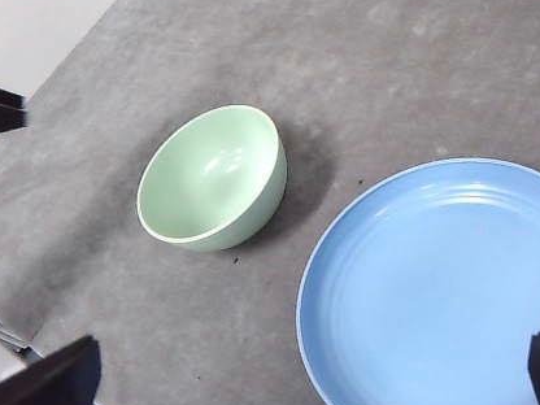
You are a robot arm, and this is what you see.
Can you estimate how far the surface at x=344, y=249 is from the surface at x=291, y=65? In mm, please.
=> ~245 millimeters
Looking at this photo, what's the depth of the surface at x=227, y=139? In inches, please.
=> ~21.2 inches
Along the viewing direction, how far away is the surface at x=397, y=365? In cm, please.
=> ~36.3 centimeters
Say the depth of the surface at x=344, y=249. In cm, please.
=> ~41.8 centimeters
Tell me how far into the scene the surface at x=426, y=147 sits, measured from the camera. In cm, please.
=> ~45.0 centimeters
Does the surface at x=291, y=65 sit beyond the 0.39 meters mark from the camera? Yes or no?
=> yes
